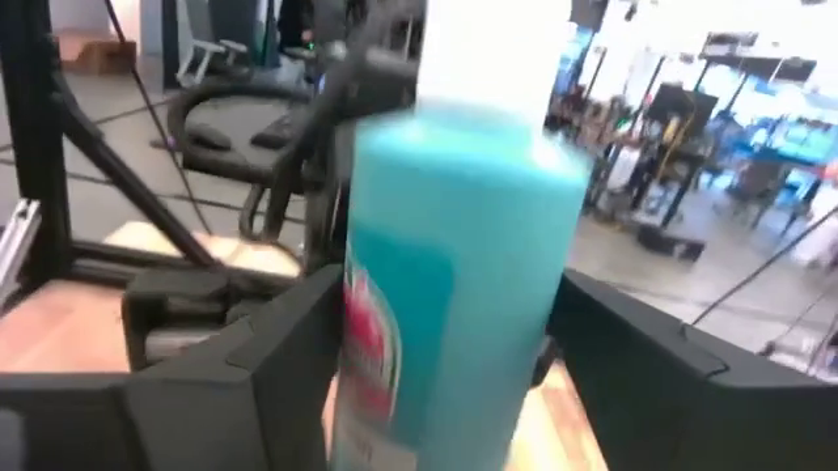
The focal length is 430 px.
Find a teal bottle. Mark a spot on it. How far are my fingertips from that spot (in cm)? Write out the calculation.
Where the fingertips would meet: at (456, 309), depth ≈ 10.9 cm
Teal bottle: at (469, 183), depth ≈ 7.3 cm
Ahead = object depth - fingertip depth = 7.3 - 10.9 = -3.6 cm
Right of the fingertips ≈ -0.1 cm
Down from the fingertips ≈ -2.8 cm
Total distance = √(ahead² + right² + down²) = √((-3.6)² + (-0.1)² + (-2.8)²) = 4.6 cm
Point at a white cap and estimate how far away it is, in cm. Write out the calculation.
Pixel: (495, 39)
Edge pixels: (423, 47), (558, 63)
Span in pixels = √((558 - 423)² + (63 - 47)²) = 136 px
True span ≈ 2.7 cm
Depth = focal length × true span / span in pixels = 430 × 2.7 / 136 = 8.5 cm
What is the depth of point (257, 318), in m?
0.075
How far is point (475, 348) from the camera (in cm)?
8.4
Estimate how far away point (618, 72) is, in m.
4.903
